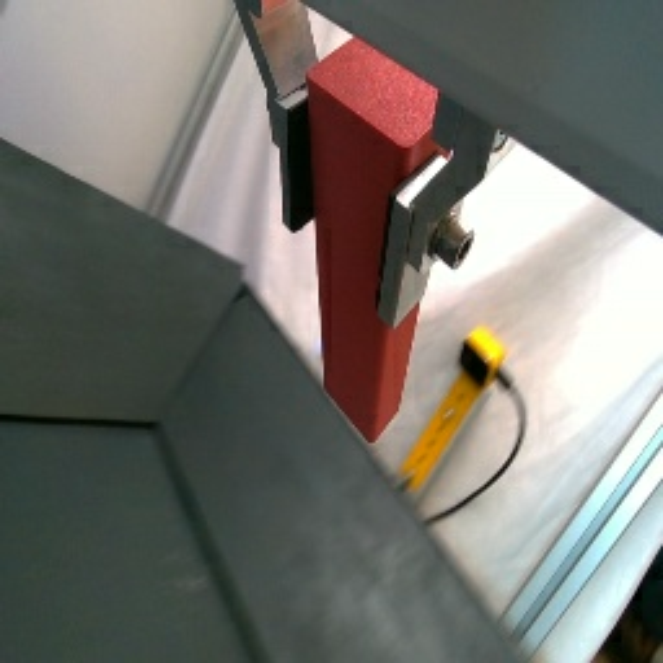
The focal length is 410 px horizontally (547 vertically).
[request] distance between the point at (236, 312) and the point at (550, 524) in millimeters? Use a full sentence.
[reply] The actual distance between the point at (236, 312) and the point at (550, 524) is close to 477 millimeters.
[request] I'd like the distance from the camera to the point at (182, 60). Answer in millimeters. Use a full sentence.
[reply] The distance between the lens and the point at (182, 60) is 896 millimeters.
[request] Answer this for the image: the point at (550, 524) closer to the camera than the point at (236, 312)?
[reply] yes
